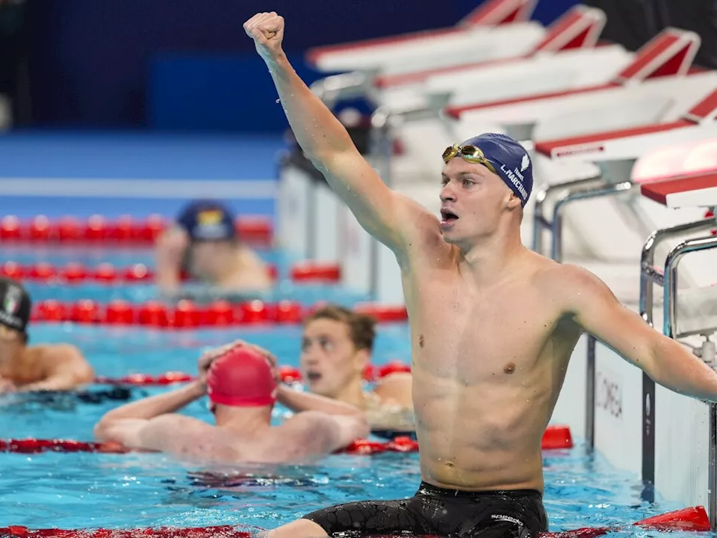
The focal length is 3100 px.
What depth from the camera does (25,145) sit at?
1521 inches

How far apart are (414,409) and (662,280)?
1901 millimetres

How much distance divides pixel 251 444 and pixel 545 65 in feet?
30.1

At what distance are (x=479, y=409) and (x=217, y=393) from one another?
2.57 meters

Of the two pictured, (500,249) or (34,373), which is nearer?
(500,249)

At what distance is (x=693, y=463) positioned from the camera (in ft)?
32.2

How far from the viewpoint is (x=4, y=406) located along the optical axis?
13.5 metres

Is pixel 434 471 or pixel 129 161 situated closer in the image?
pixel 434 471

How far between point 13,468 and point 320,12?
3104cm

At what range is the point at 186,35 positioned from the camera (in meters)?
42.4

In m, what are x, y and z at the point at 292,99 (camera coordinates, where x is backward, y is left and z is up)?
(-8.42, 0.18, 0.46)

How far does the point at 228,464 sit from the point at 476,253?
2.88 metres

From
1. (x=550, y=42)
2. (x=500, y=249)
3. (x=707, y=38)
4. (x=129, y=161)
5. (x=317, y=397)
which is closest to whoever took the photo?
(x=500, y=249)

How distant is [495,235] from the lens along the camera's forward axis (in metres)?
8.61

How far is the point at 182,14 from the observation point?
42284mm

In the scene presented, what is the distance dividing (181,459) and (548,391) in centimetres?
304

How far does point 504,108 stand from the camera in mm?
16530

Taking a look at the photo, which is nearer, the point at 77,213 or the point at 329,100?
the point at 329,100

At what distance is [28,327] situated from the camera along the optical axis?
59.5ft

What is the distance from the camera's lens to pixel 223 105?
138ft

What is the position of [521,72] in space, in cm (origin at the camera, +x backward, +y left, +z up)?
(-2000, -105, 127)

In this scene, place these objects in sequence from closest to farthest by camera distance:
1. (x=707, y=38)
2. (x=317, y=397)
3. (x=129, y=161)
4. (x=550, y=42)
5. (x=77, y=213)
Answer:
1. (x=317, y=397)
2. (x=707, y=38)
3. (x=550, y=42)
4. (x=77, y=213)
5. (x=129, y=161)

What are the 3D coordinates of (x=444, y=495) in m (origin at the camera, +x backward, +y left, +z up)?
(-8.73, -0.24, -0.64)
